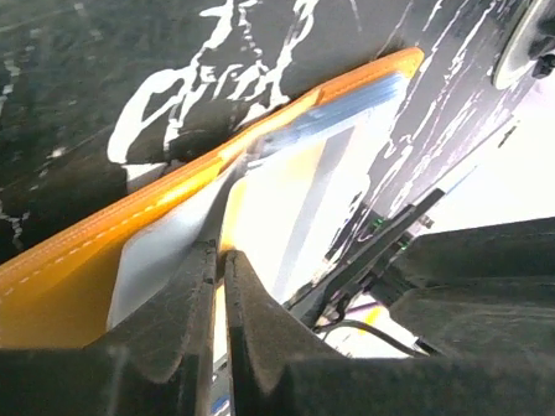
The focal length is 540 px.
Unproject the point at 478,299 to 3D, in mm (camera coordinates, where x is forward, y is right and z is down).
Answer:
(130, 46, 21)

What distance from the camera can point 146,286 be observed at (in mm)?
125

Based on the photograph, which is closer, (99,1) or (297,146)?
(99,1)

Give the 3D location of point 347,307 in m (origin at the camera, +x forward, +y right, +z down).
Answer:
(0.462, 0.058, 0.084)

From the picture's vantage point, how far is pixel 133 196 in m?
0.107

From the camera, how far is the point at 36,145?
7.9 cm

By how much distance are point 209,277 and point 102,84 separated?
0.052 m

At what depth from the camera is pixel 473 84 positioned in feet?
1.039

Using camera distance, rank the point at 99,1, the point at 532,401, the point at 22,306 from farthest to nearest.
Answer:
the point at 22,306, the point at 99,1, the point at 532,401

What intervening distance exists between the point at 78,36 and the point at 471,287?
110mm

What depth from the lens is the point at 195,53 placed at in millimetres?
95

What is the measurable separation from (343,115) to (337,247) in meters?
0.186

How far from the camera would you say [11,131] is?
7.3 centimetres

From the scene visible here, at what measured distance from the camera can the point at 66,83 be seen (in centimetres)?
7.5

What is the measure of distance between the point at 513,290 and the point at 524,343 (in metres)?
0.013

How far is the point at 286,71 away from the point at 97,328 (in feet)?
0.247

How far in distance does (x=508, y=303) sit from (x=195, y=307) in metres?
0.073

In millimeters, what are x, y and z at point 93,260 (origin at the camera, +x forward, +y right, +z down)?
(104, -37, 11)

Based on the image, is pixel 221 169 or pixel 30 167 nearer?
pixel 30 167

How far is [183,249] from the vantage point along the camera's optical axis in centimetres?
12.9

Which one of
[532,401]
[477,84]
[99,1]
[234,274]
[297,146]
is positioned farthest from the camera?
[477,84]

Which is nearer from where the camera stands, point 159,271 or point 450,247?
point 159,271

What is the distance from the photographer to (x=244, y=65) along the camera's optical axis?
111mm
